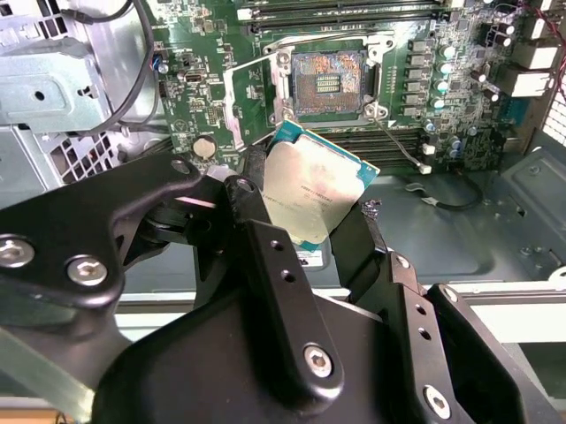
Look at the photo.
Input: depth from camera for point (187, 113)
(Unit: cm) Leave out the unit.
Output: 30.8
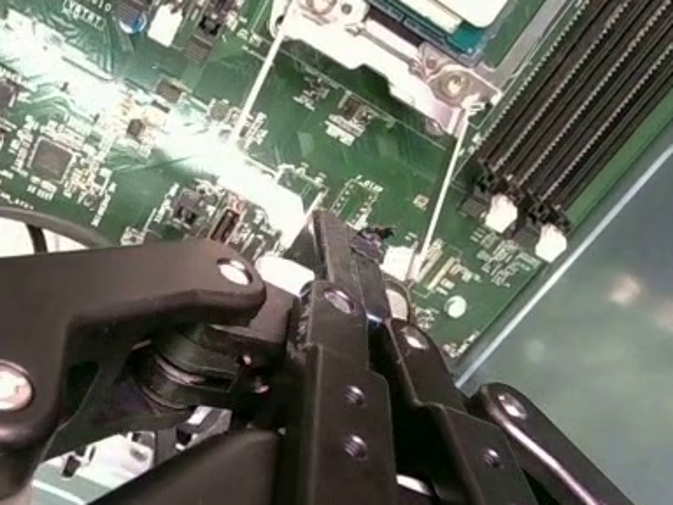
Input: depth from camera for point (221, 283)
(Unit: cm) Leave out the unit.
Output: 10.9
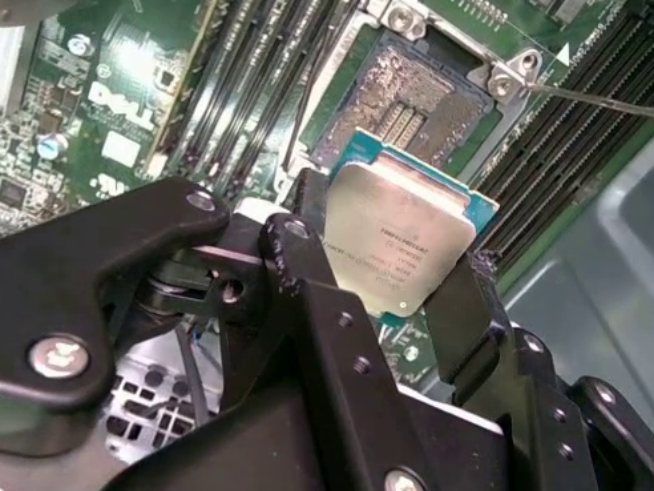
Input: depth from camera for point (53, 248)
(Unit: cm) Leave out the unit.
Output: 7.6
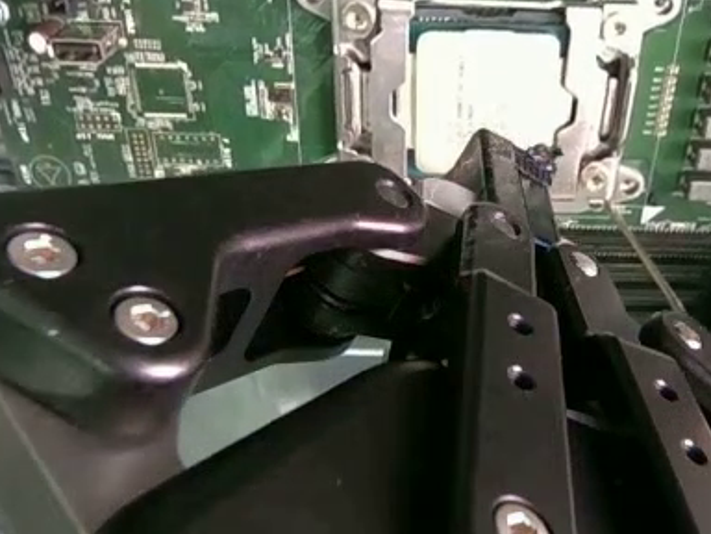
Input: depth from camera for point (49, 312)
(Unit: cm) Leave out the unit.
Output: 7.0
